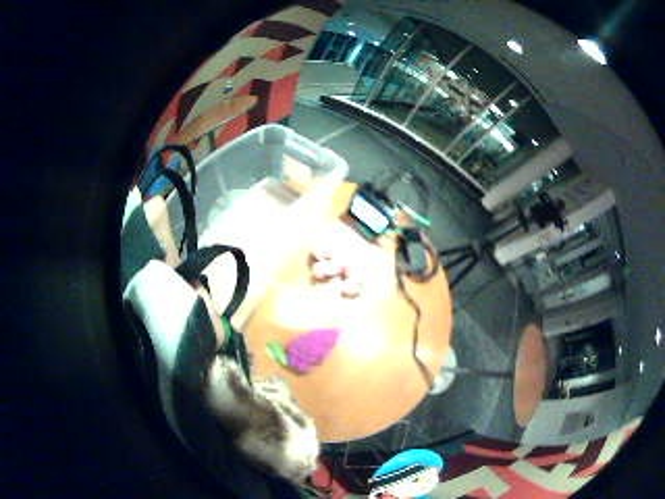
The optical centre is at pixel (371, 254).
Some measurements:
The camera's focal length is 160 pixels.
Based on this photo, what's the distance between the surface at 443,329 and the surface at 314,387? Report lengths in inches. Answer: About 16.3 in
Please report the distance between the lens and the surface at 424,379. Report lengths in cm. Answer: About 36.5 cm
